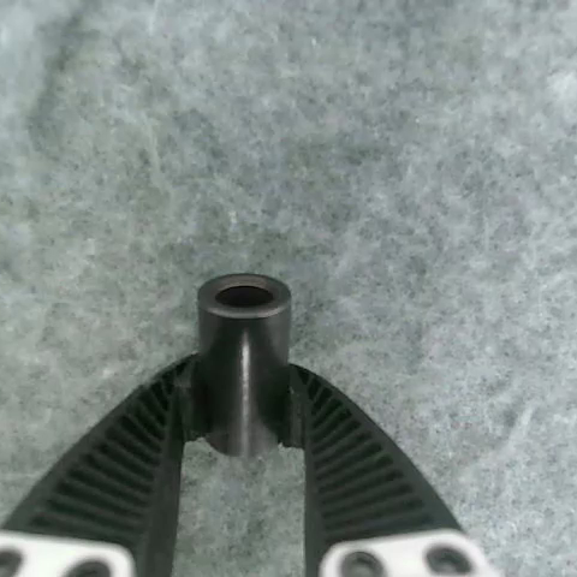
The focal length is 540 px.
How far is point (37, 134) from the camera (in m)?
0.125
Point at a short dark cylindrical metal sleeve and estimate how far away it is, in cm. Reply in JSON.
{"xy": [242, 372], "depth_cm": 11.0}
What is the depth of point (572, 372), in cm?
14.0
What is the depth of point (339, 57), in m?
0.128
